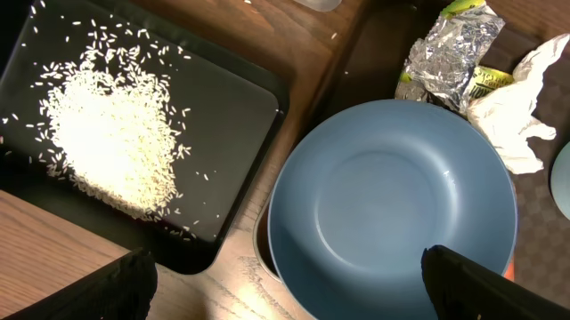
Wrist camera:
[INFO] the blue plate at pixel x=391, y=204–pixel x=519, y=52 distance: 18.8 centimeters
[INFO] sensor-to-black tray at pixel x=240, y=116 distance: 27.4 centimeters
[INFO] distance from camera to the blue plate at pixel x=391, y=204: 27.8 centimeters
